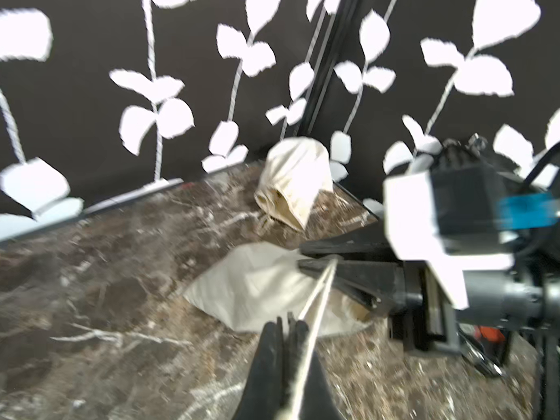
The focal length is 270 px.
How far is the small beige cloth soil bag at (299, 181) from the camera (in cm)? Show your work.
Real span ≈ 14.3 cm
Edge pixels: (265, 164), (318, 191)
Span in the image = √((318 − 265)² + (191 − 164)²) = 59 px
Depth = focal length × real span / span in the image = 270 × 14.3 / 59 = 65.4 cm
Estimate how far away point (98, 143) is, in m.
0.47
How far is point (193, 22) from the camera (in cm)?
46.6
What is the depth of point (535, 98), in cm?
51.8
